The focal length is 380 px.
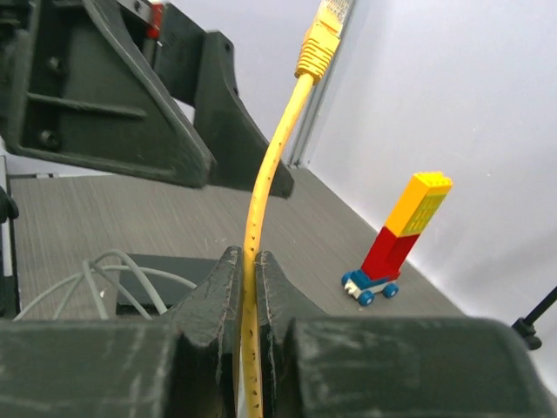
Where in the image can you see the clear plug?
(325, 26)

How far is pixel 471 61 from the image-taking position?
70.8cm

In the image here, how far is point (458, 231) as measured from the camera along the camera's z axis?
2.474ft

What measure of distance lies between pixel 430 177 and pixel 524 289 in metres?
0.29

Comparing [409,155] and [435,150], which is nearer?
[435,150]

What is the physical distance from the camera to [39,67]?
0.463ft

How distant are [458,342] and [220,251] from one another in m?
0.65

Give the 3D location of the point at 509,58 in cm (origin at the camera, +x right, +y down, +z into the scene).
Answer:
(39.1, -25.4, 65.9)

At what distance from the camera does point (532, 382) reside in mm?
34

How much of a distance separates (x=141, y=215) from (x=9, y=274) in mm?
236

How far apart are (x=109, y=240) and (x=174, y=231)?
0.379ft

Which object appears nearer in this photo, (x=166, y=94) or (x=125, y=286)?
(x=166, y=94)

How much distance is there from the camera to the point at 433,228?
0.79 metres

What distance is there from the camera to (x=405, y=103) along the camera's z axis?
2.712ft

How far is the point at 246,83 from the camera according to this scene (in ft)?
2.93

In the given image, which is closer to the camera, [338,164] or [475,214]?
[475,214]

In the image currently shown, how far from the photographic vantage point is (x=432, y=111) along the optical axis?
777 mm

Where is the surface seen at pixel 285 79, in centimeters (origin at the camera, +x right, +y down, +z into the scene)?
(1.5, -32.2, 94.3)
